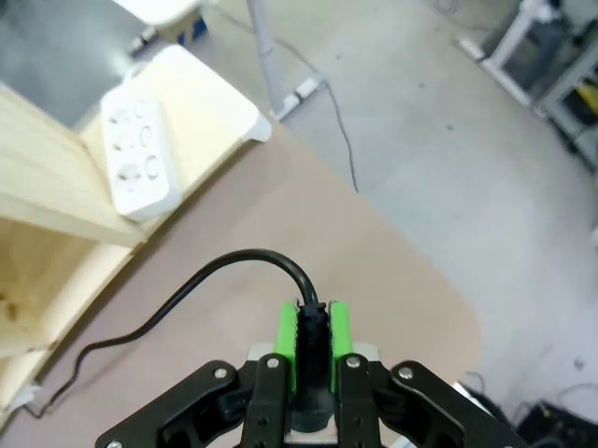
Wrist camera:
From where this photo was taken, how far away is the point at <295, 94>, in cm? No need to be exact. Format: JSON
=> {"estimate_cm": 140}
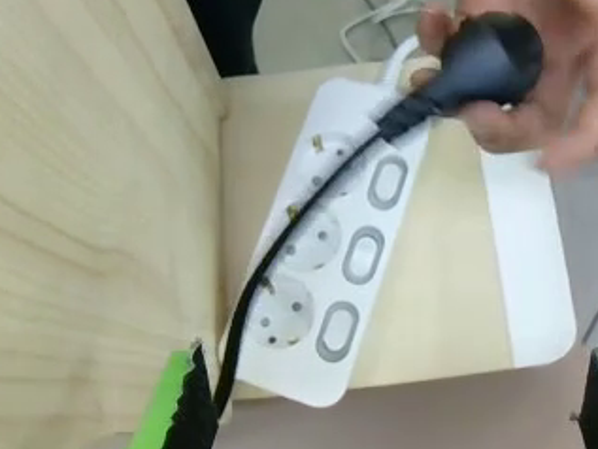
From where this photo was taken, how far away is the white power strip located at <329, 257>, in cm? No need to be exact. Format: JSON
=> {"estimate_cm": 36}
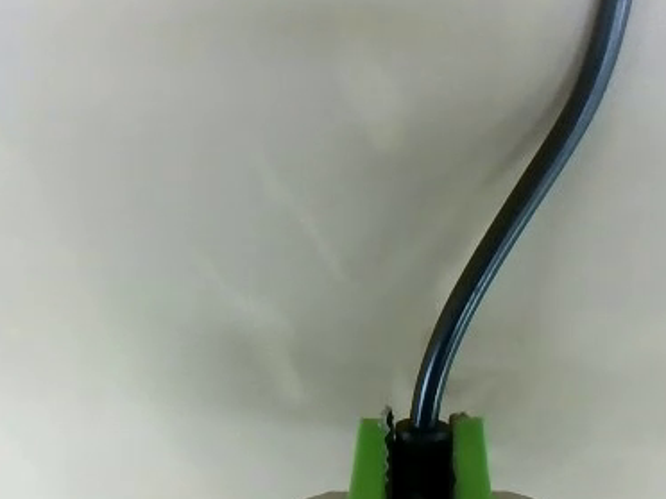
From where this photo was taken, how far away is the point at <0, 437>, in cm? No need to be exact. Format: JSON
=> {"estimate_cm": 21}
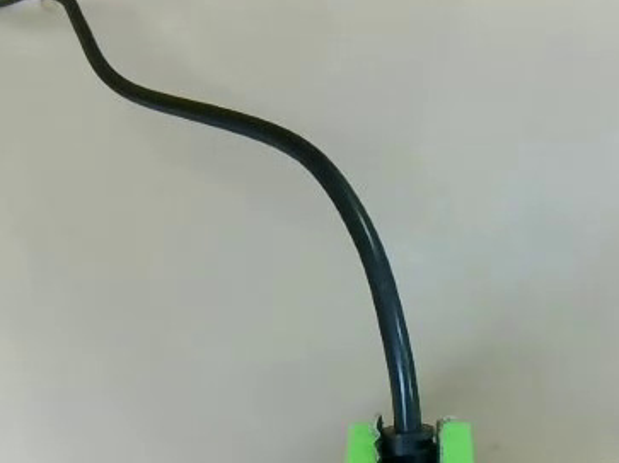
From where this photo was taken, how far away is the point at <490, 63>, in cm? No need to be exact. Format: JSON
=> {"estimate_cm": 25}
